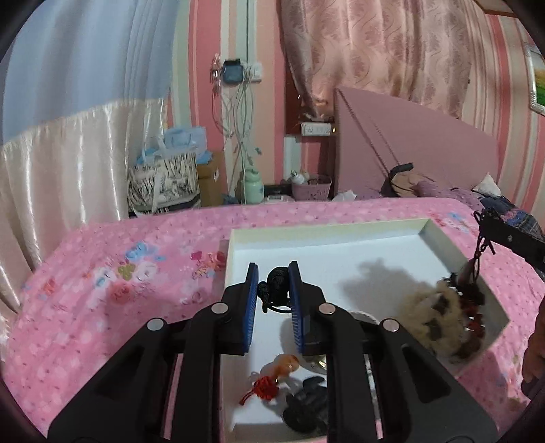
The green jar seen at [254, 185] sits 990 mm from the camera.
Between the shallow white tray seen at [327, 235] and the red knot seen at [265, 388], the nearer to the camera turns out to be the red knot.
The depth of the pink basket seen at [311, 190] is 1006 mm.
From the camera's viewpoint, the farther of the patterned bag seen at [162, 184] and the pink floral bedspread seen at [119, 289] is the patterned bag.
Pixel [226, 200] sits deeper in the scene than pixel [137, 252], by 800 mm.
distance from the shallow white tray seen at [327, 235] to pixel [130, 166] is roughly 595 mm
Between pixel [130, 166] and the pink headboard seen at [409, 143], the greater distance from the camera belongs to the pink headboard seen at [409, 143].
